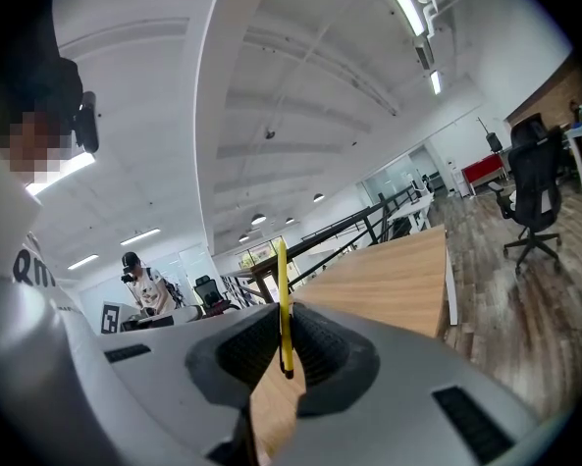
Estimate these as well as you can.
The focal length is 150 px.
Tell me how far into the scene the spot at (300,105) sits, measured from the camera. Use meters.
Answer:
~2.64 m
Which is further into the scene, the spot at (223,240) or the spot at (370,307)?
Answer:
the spot at (223,240)
Compute the depth of the spot at (383,143) in camera coordinates. Use meters.
Answer:
~4.76 m
Which is farther away in this picture, the spot at (288,154) or the spot at (252,120)?
Answer:
the spot at (288,154)
Please tell me the depth of the spot at (203,218) as seen from the camera. Use meters.
Answer:
~2.61 m
